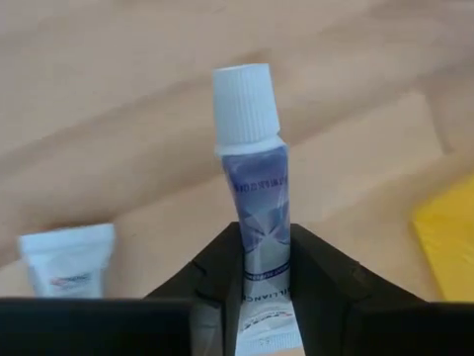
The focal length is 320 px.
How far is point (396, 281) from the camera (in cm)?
18.4
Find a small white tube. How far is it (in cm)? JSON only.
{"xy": [66, 253], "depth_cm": 13.8}
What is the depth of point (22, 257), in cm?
14.6
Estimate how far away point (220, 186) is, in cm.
16.1
